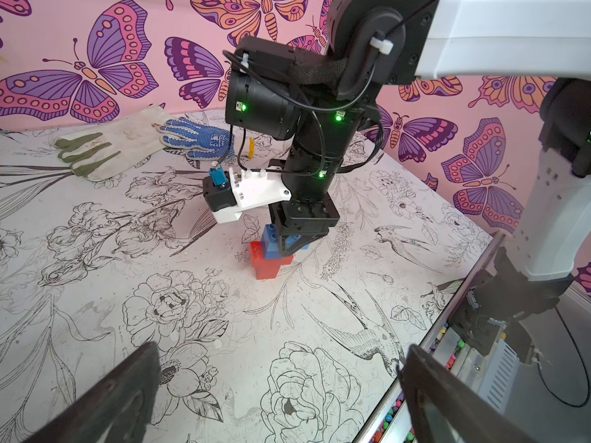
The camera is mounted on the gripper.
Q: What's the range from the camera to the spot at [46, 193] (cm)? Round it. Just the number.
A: 38
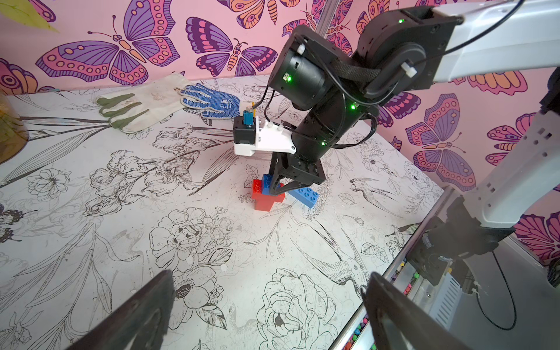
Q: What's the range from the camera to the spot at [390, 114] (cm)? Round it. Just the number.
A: 72
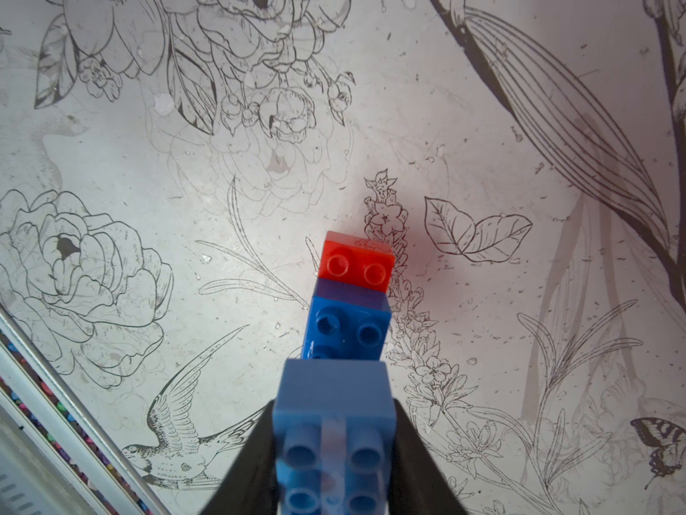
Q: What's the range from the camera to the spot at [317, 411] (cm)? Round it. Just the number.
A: 7
